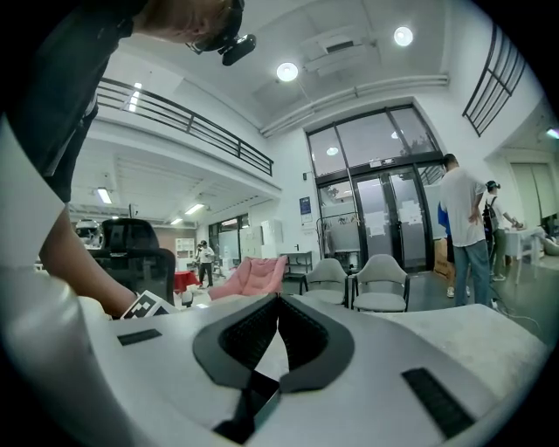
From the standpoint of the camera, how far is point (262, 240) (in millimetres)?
3651

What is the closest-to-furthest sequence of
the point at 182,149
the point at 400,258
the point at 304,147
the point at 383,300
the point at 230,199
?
the point at 383,300
the point at 182,149
the point at 400,258
the point at 304,147
the point at 230,199

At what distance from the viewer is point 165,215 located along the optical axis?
442.7 centimetres

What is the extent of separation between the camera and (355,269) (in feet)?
9.86

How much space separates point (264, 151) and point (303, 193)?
1872 mm

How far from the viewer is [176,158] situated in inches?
64.84

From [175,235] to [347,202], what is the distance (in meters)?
6.78

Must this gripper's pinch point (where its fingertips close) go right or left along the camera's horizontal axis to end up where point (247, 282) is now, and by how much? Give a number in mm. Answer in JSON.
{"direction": "left", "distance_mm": 380}

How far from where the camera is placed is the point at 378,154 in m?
2.69

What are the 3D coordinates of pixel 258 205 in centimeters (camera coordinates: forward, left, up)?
(417.5, 66.4, 64.7)

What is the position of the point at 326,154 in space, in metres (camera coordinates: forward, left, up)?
(3.425, -1.342, 2.071)

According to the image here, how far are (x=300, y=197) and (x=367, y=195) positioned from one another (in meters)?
1.70

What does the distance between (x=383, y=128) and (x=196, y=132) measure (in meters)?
4.60

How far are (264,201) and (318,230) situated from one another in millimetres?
1909

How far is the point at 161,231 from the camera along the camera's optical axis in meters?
4.60

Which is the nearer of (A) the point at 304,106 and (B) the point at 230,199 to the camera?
(A) the point at 304,106

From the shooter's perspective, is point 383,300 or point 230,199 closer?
point 383,300

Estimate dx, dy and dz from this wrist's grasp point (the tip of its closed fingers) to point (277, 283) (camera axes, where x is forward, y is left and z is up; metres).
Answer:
(1.122, 0.016, -0.509)

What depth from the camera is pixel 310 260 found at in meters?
3.23

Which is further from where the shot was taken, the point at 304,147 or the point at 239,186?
the point at 304,147

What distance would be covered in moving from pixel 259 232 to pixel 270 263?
2.17 metres

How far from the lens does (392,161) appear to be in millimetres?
2460

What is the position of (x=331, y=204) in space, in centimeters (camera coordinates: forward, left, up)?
(336.2, -137.9, 56.1)

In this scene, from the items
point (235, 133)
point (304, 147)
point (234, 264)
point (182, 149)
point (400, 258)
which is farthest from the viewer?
point (234, 264)

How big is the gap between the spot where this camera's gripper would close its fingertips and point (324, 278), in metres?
1.62

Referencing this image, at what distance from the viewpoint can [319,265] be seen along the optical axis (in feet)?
5.08

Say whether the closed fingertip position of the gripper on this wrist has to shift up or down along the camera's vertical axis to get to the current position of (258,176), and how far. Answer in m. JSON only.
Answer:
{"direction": "up", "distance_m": 1.214}
